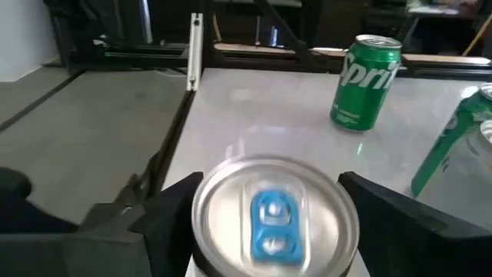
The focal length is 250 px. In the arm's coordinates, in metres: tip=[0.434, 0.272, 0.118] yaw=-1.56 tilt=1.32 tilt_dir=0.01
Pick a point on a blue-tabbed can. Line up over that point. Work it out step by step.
Blue-tabbed can: at (274, 219)
Where the gripper would land: below the picture
Offset right in the picture ≈ -0.003 m
Offset up in the picture ≈ -0.030 m, ignoring height (the point only appears above the landing spot because of the viewpoint)
Picture right, in the arm's axes = (cos(yaw), sin(yaw)) = (cos(-1.56), sin(-1.56)) = (0.011, -1.000)
Picture up, in the arm's axes = (-sin(yaw), cos(yaw)) = (1.000, 0.011)
Move = offset right * picture right + offset up * picture up = -0.003 * (0.011, -1.000) + (-0.030) * (1.000, 0.011) = (-0.030, 0.003) m
Goal = tip + move = (0.434, 0.272) + (-0.030, 0.003) = (0.404, 0.275) m
Distance to move = sqrt((-0.030)^2 + 0.003^2) = 0.030 m
Lined up before the move (within 0.02 m)? 0.030 >= 0.02, so no
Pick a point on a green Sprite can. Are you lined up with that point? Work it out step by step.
Green Sprite can: at (365, 81)
Where the gripper would land: below the picture
Offset right in the picture ≈ 0.132 m
Offset up in the picture ≈ 0.216 m
Picture right, in the arm's axes = (cos(yaw), sin(yaw)) = (cos(-1.56), sin(-1.56)) = (0.011, -1.000)
Picture up, in the arm's axes = (-sin(yaw), cos(yaw)) = (1.000, 0.011)
Move = offset right * picture right + offset up * picture up = 0.132 * (0.011, -1.000) + 0.216 * (1.000, 0.011) = (0.217, -0.130) m
Goal = tip + move = (0.434, 0.272) + (0.217, -0.130) = (0.651, 0.142) m
Distance to move = sqrt(0.217^2 + (-0.130)^2) = 0.253 m
Lined up (within 0.02 m)? 0.253 >= 0.02, so no
